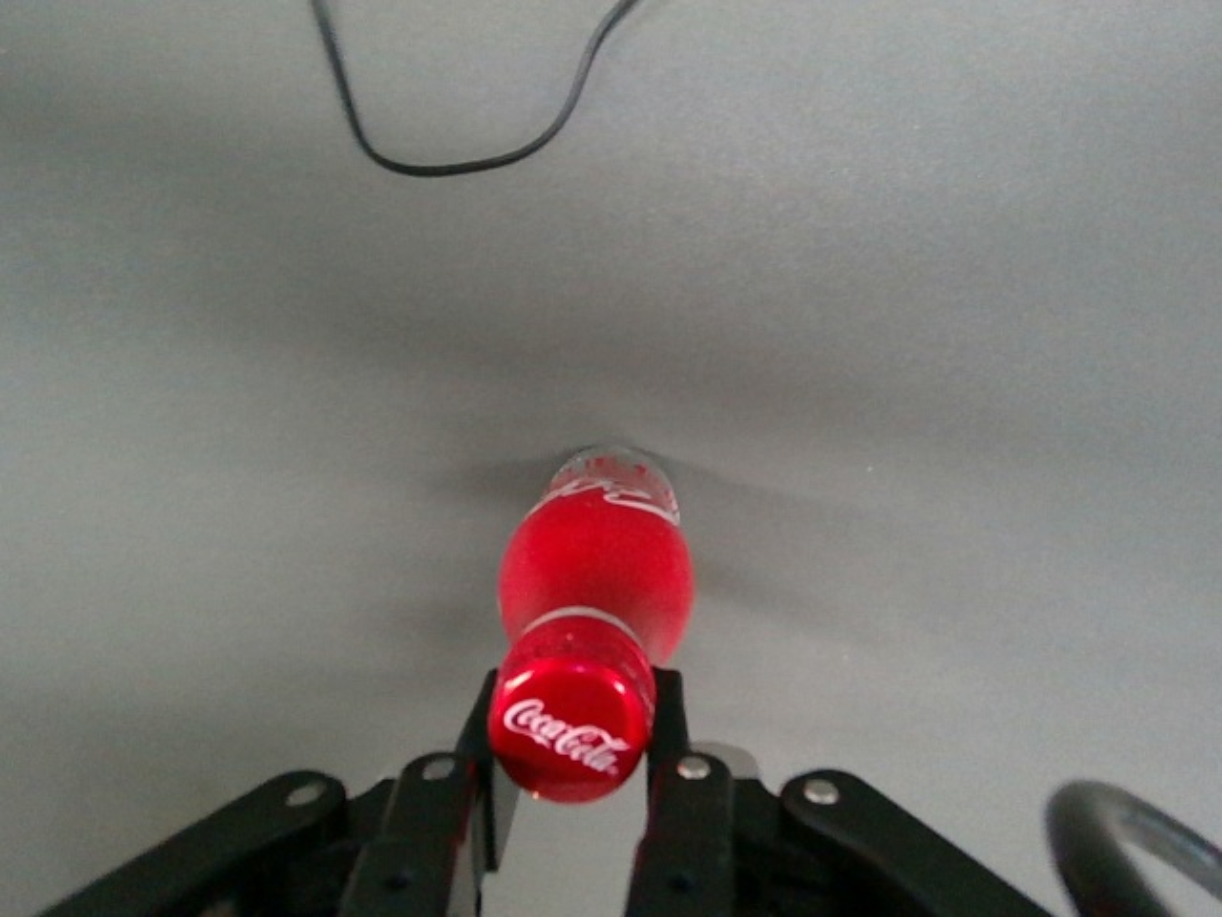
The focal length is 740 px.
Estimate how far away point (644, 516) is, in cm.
18.5
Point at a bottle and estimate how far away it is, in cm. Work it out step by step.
Location: (596, 587)
Endpoints: (503, 617), (682, 631)
Size in pixels = √((682 − 503)² + (631 − 617)²) = 180 px
Physical size ≈ 4.3 cm
Distance = focal length × physical size ÷ size in pixels = 740 × 4.3 ÷ 180 = 17.7 cm
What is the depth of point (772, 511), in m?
0.29
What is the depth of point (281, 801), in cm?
10.1
